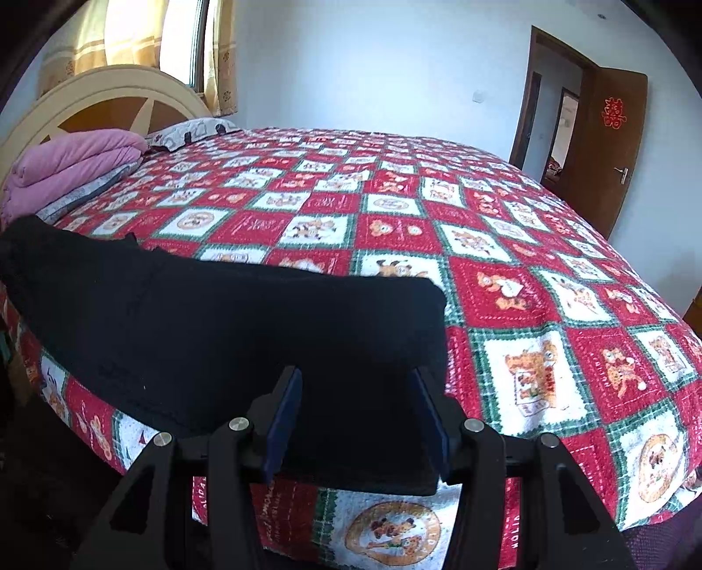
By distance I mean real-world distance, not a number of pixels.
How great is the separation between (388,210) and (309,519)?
0.35 m

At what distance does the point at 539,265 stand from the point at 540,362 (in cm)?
15.3

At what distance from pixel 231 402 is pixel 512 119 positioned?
2.78 m

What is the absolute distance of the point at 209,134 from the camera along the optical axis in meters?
1.02

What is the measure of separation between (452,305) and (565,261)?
242 millimetres

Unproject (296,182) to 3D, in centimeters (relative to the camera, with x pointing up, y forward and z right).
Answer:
(22.5, 46.6, -10.7)

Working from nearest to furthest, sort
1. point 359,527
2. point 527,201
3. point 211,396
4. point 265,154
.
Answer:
point 359,527, point 211,396, point 527,201, point 265,154

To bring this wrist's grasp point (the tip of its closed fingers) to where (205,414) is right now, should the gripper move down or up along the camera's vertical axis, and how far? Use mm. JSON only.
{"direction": "down", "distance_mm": 29}

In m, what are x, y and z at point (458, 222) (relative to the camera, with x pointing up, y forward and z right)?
(0.112, 0.347, 0.147)

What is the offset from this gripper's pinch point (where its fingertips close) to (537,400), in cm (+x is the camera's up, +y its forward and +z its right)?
(-2.8, 0.7, 11.8)

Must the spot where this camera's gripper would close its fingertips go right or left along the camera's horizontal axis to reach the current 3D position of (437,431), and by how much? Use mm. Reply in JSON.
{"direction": "right", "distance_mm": 25}

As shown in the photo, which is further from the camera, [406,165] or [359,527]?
[406,165]

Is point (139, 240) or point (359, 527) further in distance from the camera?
point (139, 240)

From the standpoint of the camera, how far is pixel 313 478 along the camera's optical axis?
0.389ft

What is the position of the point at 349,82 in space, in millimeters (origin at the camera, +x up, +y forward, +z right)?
(1853, 1719, -40)

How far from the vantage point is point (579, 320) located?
18.2 centimetres

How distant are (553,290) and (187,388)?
1.020ft

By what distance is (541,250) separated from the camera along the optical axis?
0.31 meters

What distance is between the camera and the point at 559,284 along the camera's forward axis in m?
0.22

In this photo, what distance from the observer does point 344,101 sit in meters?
1.85

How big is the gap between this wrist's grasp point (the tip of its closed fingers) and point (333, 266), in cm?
13.9

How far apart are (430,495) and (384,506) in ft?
0.09

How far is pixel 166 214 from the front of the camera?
32.3cm

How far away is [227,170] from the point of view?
52.0 cm

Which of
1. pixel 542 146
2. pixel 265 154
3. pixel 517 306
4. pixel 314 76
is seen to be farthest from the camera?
pixel 542 146

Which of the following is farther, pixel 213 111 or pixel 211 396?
pixel 213 111

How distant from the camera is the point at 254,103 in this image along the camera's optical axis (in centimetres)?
184.8
